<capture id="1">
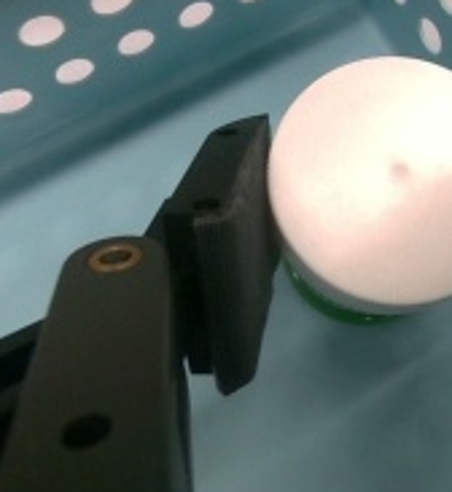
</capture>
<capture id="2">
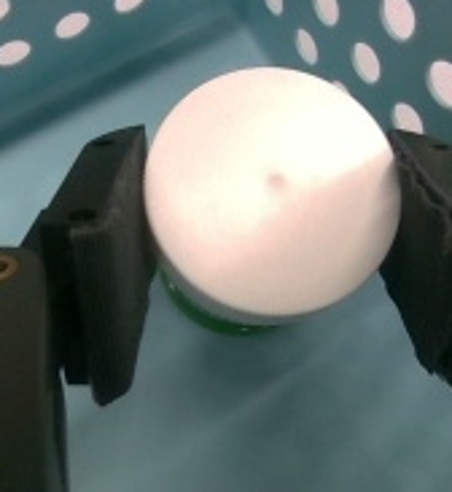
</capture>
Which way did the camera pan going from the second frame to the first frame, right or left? left
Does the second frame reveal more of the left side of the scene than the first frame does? no
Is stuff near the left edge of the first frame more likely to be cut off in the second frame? yes
